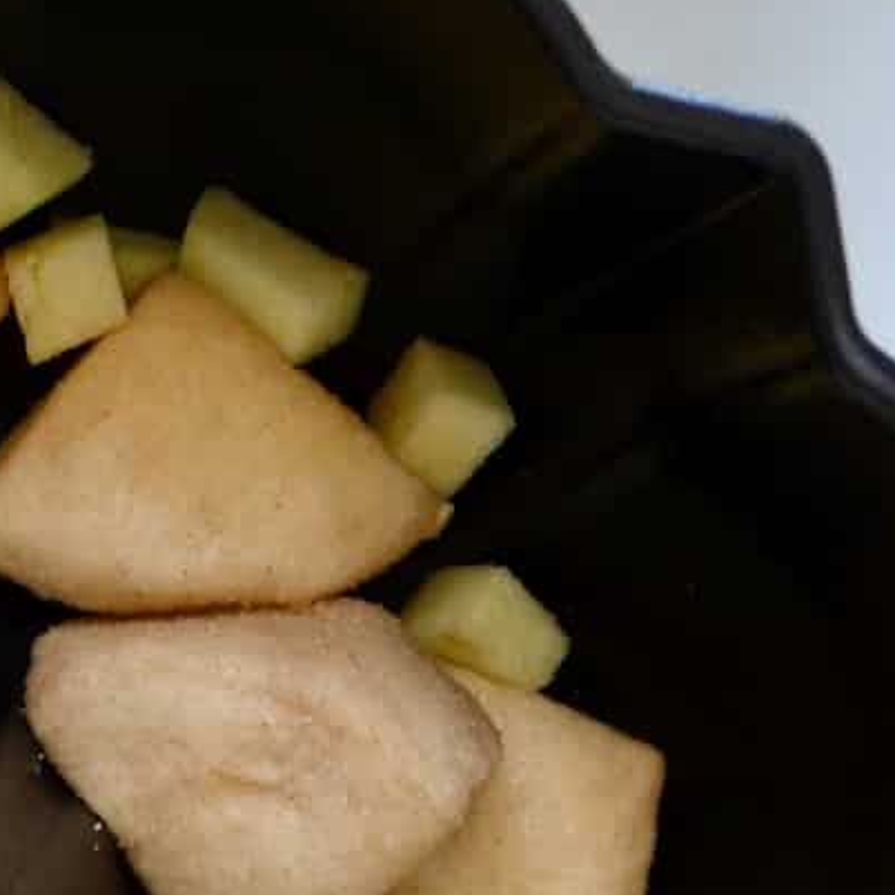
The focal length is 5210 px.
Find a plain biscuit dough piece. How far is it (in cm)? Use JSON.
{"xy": [259, 764], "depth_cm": 51.1}
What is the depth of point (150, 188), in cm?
53.8
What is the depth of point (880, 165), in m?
0.56
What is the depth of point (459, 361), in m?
0.53
